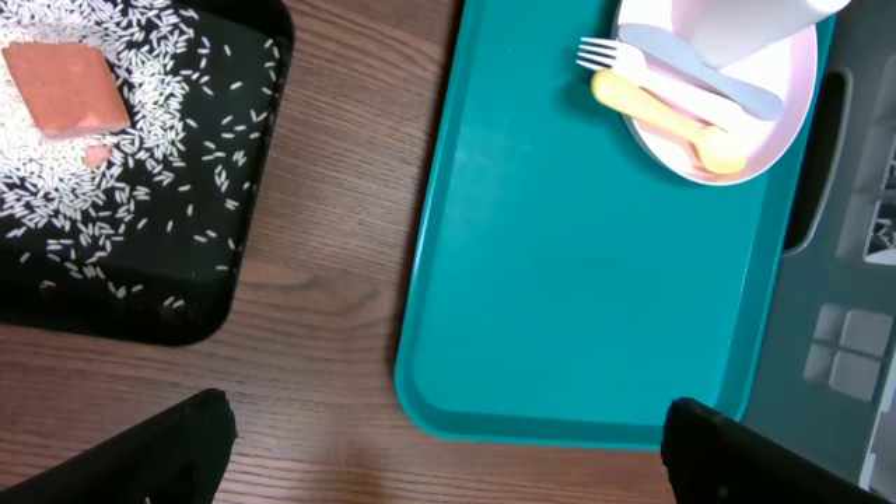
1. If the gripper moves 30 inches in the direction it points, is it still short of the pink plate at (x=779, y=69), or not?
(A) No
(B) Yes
A
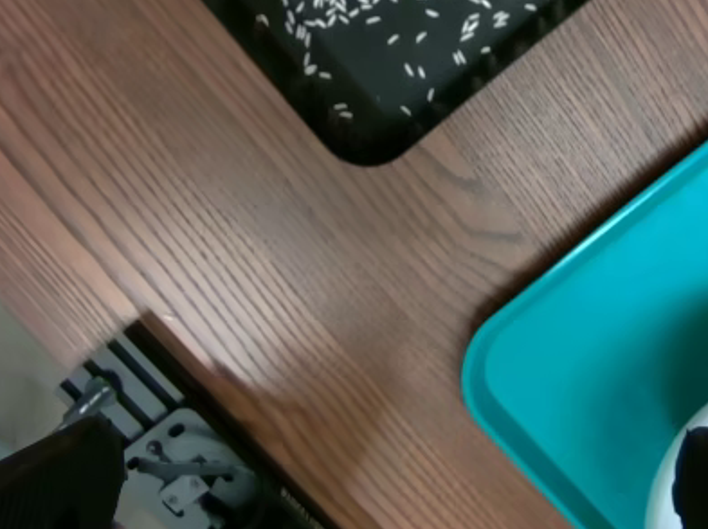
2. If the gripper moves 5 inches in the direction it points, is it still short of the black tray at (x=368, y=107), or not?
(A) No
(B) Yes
B
